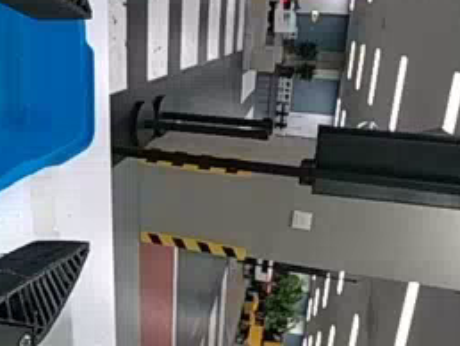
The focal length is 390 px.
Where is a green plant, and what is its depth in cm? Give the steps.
Location: (280, 320)
Edge pixels: (266, 302), (294, 307)
Size in the image = √((294 − 266)² + (307 − 302)²) = 28 px
True size ≈ 75.3 cm
Distance from the camera = focal length × true size ÷ size in the image = 390 × 75.3 ÷ 28 = 1048.8 cm
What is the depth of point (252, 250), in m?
2.717
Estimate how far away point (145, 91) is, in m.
2.716
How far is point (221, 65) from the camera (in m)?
5.028
